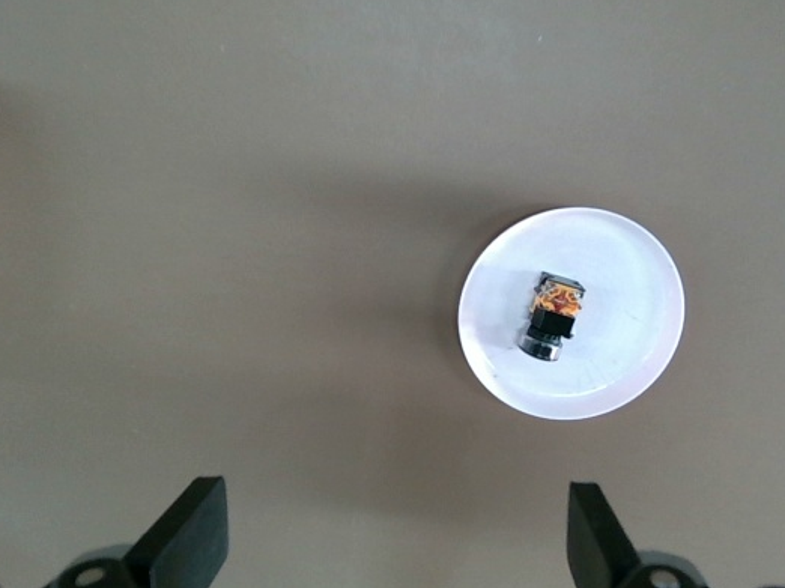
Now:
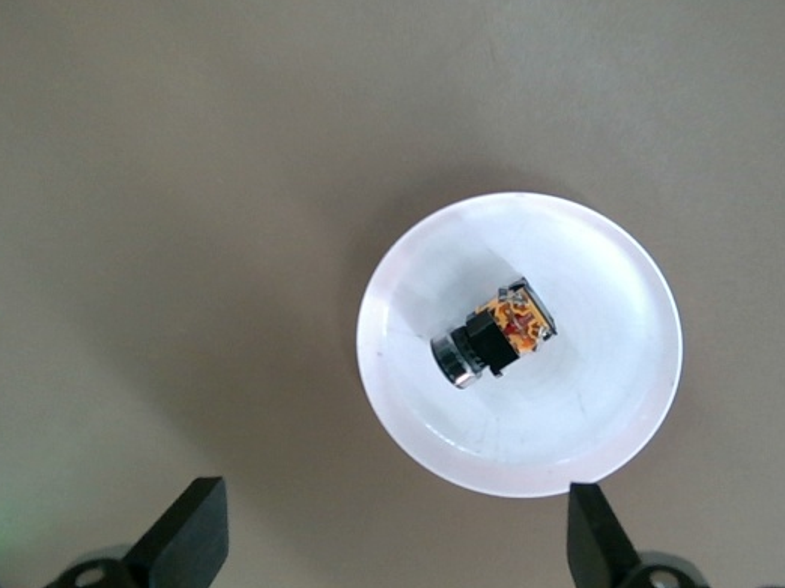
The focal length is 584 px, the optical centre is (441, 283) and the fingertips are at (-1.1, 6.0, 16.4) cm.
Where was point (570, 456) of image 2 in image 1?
[648, 351]
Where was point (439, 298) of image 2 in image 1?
[505, 319]
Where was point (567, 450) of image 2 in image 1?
[644, 348]
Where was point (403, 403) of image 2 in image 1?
[530, 393]
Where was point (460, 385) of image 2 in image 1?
[555, 358]
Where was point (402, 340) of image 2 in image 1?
[502, 358]
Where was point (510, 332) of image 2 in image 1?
[559, 308]
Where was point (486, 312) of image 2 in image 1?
[537, 307]
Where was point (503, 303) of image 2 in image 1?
[542, 296]
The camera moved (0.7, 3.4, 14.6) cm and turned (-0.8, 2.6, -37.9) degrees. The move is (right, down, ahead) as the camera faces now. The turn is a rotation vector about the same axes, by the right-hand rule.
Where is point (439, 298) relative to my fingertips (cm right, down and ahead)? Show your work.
In image 1: (505, 319)
Lens distortion: small
Without the rotation = (505, 319) rotated by (0.8, -2.6, 37.9) degrees = (447, 334)
Shift in y = 334 - 298 = 36 px
Pixels from centre = 334 - 283 = 51 px
Depth = (focal length * move down - pixels from centre * move ahead) / shift = (584 * 3.4 - 51 * 14.6) / 36 = (1985.6 - 744.6) / 36 = 1241 / 36 = 34.5 cm
Right of the camera = (x - centre x) * depth / focal length = (439 - 441) * 34.5 / 584 = -0.1 cm
Down from the camera = (y - centre y) * depth / focal length = (298 - 283) * 34.5 / 584 = 0.9 cm
Offset = (right, down, depth) - fingertips = (-0.1, 0.9, 34.5) - (-1.1, 6.0, 16.4) = (1.0, -5.1, 18.1) cm
Between the fingers? no
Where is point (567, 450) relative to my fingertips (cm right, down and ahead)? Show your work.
In image 1: (644, 348)
Lens distortion: small
Without the rotation = (644, 348) rotated by (0.8, -2.6, 37.9) degrees = (538, 441)
Shift in x = 538 - 567 = -29 px
Pixels from centre = 538 - 441 = 97 px
Depth = (focal length * move right - pixels from centre * move ahead) / shift = (584 * 0.7 - 97 * 14.6) / (-29) = (408.8 - 1416.2) / (-29) = -1007.4 / (-29) = 34.7 cm
Right of the camera = (x - centre x) * depth / focal length = (567 - 441) * 34.7 / 584 = 7.5 cm
Down from the camera = (y - centre y) * depth / focal length = (450 - 283) * 34.7 / 584 = 9.9 cm
Offset = (right, down, depth) - fingertips = (7.5, 9.9, 34.7) - (-1.1, 6.0, 16.4) = (8.6, 3.9, 18.3) cm
Between the fingers? no
